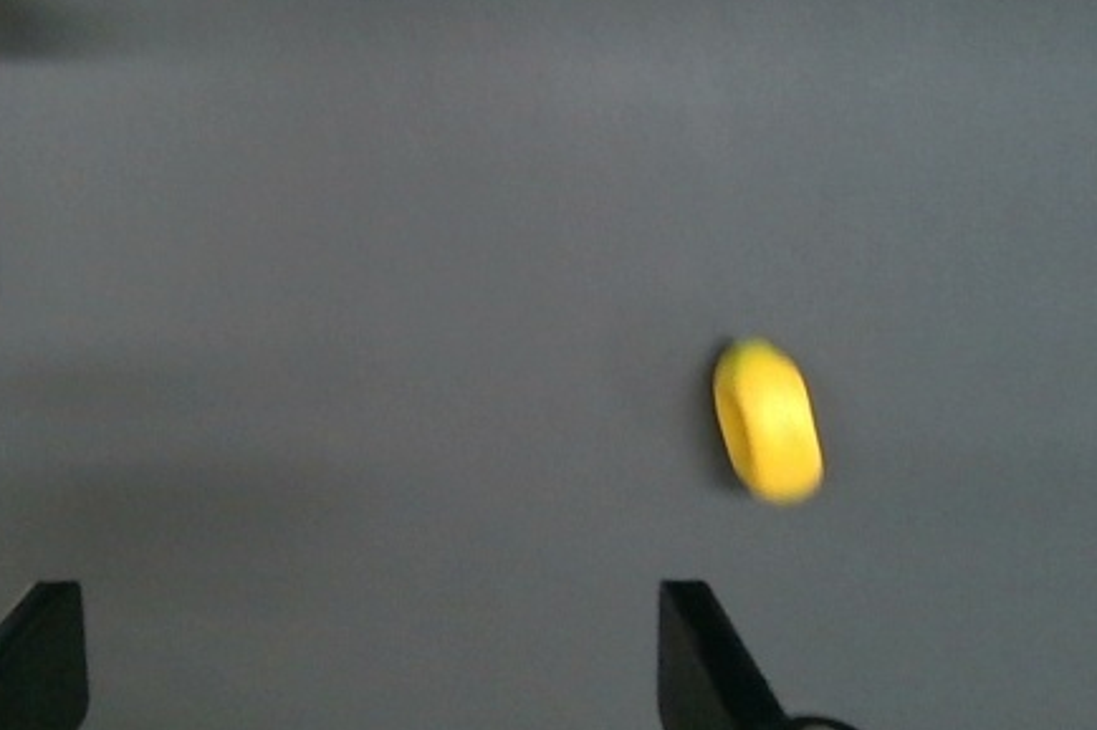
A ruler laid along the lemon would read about 9.1 centimeters.
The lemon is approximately 5.0 centimeters in width.
